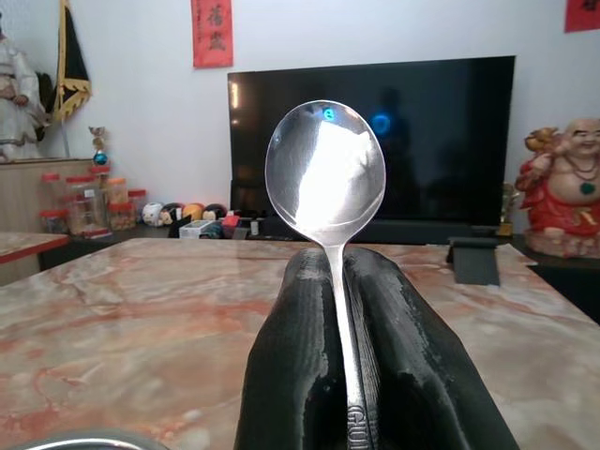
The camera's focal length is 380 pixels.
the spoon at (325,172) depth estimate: 4.7 inches
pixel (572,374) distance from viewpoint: 13.8 inches
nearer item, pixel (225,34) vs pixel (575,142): Pixel (575,142)
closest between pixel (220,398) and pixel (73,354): Pixel (220,398)
